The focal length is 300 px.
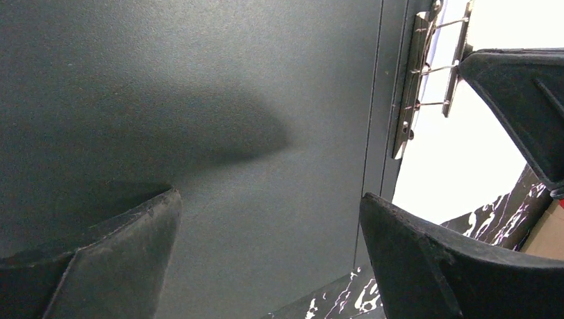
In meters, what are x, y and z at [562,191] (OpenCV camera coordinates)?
(0.134, 0.015, 0.145)

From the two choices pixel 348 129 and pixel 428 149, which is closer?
pixel 348 129

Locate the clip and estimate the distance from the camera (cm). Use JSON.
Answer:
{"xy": [419, 76], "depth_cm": 19.1}

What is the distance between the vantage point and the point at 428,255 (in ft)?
0.280

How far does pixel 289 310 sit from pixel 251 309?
41 millimetres

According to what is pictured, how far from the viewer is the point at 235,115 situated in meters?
0.149

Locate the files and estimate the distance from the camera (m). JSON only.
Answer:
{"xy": [471, 166], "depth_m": 0.287}

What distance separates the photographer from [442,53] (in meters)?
0.195

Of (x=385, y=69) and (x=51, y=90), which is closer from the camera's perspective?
(x=51, y=90)

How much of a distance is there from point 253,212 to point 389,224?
0.295ft

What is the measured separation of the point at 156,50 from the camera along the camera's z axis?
0.120m

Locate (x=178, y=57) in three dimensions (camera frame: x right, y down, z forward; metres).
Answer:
(-0.044, -0.043, 0.125)

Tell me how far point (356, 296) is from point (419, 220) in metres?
0.223

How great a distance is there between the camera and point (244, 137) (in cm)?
15.7

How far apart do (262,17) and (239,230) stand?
4.68 inches

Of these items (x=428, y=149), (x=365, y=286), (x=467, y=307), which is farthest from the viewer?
(x=365, y=286)

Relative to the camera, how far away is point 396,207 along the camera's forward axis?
12.0 centimetres

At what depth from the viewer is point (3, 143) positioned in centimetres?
10.9

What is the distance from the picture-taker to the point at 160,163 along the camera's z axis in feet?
0.464
